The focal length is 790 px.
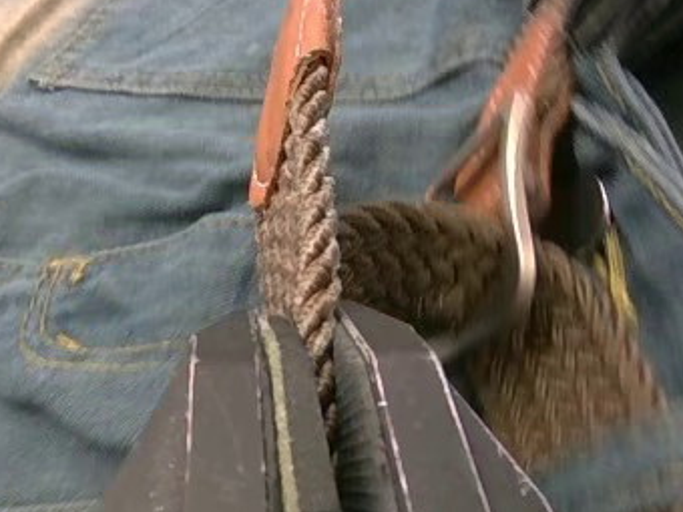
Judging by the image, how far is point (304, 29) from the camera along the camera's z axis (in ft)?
0.37

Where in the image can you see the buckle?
[517, 207]

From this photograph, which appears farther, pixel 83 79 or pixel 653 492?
pixel 83 79

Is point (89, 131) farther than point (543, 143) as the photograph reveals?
Yes

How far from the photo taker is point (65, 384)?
0.19m

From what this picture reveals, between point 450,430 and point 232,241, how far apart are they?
0.14m

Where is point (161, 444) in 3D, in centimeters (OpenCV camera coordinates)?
(-1.6, 1.6, 6.7)

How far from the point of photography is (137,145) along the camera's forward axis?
242 mm

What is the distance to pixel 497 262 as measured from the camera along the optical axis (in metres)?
0.12

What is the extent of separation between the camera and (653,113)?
0.15 meters

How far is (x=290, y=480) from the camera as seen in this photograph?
6.3 centimetres

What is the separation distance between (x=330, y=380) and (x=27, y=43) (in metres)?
0.30

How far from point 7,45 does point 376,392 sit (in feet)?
1.06

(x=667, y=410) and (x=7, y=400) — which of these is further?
(x=7, y=400)

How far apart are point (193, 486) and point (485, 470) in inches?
0.96

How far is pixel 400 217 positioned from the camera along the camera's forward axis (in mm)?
116

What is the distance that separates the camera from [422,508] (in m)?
0.06

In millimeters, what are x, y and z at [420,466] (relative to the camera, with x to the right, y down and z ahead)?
(6, 17, 65)
